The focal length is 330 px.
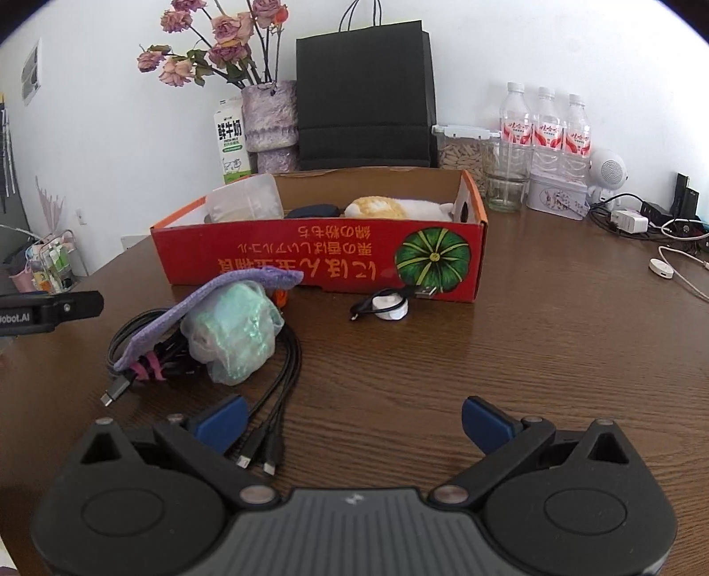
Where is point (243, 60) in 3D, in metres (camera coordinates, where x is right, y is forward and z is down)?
(-0.217, 0.462, -0.501)

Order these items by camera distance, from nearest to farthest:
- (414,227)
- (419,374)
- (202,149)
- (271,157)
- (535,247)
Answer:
(419,374)
(414,227)
(535,247)
(271,157)
(202,149)

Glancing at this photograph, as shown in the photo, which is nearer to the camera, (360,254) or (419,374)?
(419,374)

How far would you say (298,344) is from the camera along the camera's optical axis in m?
0.236

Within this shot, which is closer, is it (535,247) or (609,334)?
(609,334)

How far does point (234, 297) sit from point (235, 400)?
0.095 metres

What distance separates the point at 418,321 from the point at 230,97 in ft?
2.601

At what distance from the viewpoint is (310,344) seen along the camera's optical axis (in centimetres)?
24.1

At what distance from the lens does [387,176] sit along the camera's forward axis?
0.429 m

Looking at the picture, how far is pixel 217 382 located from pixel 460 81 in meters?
0.663

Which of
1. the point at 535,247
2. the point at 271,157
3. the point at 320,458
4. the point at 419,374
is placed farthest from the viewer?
the point at 271,157

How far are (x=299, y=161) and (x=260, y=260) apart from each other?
18.53 inches

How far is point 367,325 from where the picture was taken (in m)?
0.254

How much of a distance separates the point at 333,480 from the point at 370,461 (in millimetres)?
22

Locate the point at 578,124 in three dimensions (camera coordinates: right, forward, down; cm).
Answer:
(41.5, 42.9, -36.6)

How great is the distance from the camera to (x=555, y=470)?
0.057 meters

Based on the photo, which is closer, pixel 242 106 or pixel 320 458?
pixel 320 458

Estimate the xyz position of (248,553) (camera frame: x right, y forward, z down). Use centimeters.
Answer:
(-1.7, 3.9, 3.6)

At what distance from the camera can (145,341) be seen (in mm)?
168

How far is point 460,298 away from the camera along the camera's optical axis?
268mm

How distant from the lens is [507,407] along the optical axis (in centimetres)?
17.9

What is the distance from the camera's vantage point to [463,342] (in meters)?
0.230

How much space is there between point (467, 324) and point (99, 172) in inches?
58.01
